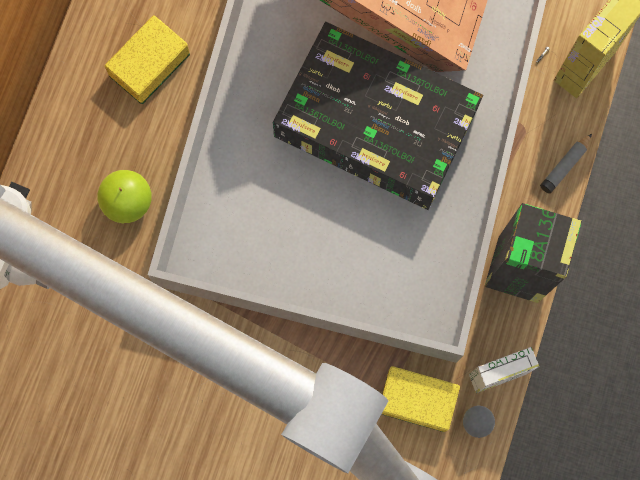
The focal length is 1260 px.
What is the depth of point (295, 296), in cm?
162.5
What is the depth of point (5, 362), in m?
1.607
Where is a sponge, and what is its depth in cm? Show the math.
Location: (147, 59)
Endpoints: (121, 86), (174, 32)
Size in the image = √((174 - 121)² + (86 - 32)²) = 76 px
Real size ≈ 10.0 cm
Depth = focal length · real size / size in the image = 1260 · 10.0 / 76 = 165.8 cm
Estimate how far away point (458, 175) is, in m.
1.661
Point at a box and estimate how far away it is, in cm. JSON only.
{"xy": [533, 253], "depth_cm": 145.3}
